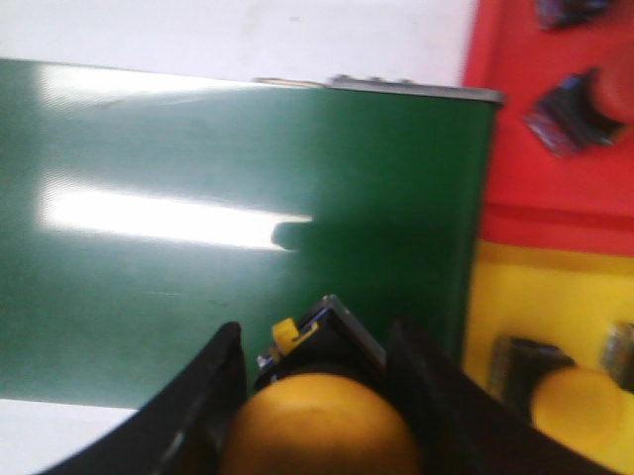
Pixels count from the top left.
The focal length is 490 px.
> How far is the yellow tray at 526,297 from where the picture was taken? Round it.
It's roughly 28 cm from the lens.
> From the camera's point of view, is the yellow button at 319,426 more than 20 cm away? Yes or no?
No.
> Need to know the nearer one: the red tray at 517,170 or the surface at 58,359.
The surface at 58,359 is the nearer one.
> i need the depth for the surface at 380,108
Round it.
21 cm or so.
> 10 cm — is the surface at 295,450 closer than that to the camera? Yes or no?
Yes.
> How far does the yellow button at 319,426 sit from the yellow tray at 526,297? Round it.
My estimate is 23 cm.
